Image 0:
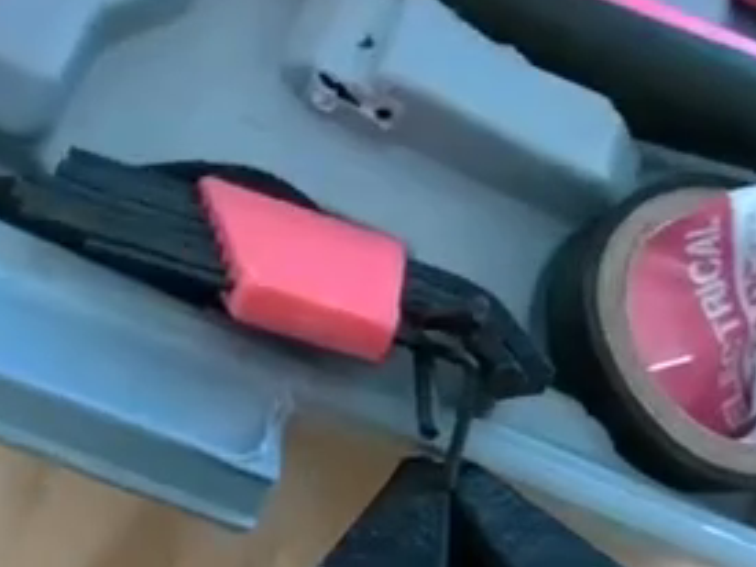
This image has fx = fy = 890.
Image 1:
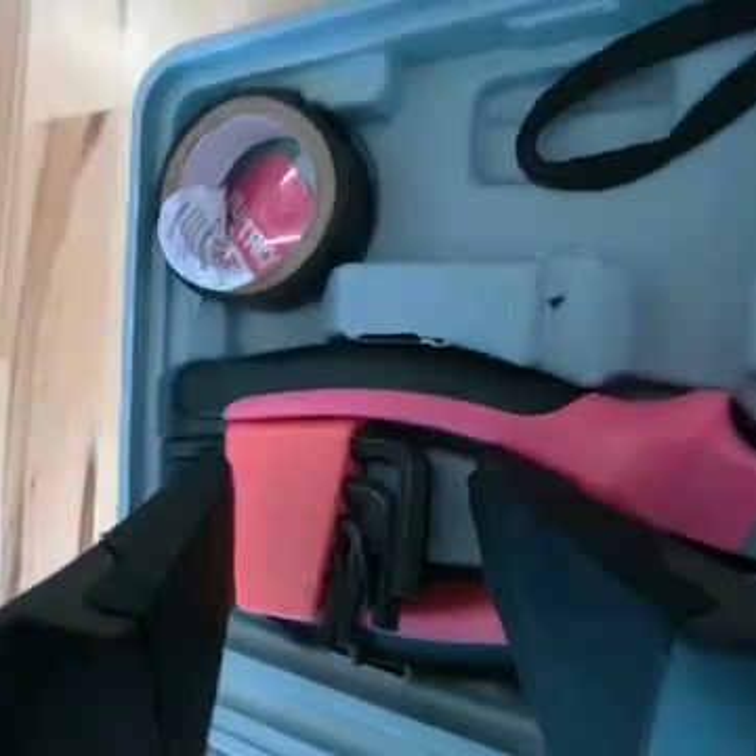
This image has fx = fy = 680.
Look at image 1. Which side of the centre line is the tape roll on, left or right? left
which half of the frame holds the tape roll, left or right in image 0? right
